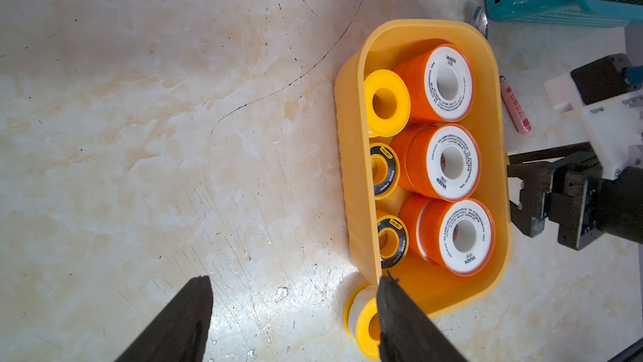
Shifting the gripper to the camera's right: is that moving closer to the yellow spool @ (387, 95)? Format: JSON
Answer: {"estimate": "yes"}
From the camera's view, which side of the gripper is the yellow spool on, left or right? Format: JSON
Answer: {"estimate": "right"}
